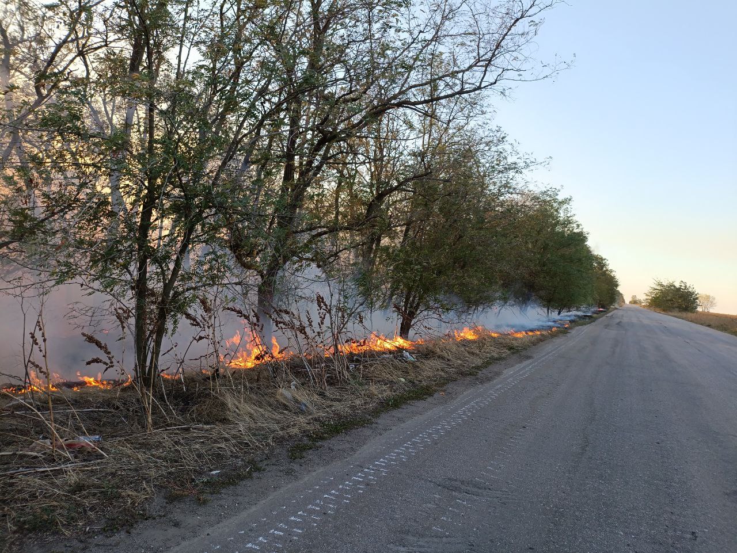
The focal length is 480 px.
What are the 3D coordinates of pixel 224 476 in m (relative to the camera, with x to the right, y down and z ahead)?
(-1.29, 1.79, 4.26)

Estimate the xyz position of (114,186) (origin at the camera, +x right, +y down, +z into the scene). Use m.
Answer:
(-2.75, -0.98, 5.16)

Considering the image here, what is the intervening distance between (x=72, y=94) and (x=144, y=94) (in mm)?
658

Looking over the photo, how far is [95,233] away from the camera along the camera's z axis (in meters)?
5.37

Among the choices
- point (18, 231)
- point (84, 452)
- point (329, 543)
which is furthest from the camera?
point (18, 231)

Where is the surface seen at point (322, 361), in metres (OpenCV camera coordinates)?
(-0.78, 1.43, 7.97)

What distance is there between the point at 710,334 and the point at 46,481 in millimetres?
36159

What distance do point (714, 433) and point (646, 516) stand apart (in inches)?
143

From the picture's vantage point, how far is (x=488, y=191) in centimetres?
1289

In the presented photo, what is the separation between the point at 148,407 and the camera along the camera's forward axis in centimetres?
517

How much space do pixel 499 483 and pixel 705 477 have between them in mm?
2220

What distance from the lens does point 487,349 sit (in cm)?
1355

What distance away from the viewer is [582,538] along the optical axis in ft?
11.4

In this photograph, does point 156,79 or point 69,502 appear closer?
point 69,502

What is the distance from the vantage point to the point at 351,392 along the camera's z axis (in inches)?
293

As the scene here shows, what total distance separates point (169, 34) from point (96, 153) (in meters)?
2.26

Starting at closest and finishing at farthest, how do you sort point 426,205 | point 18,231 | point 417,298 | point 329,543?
point 329,543
point 18,231
point 426,205
point 417,298

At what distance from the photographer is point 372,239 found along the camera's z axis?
9.86 m

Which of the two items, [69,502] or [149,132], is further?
[149,132]

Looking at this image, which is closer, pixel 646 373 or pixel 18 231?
pixel 18 231

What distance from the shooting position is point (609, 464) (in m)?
5.02

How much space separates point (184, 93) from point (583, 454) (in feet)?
19.4

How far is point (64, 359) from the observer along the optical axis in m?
9.18
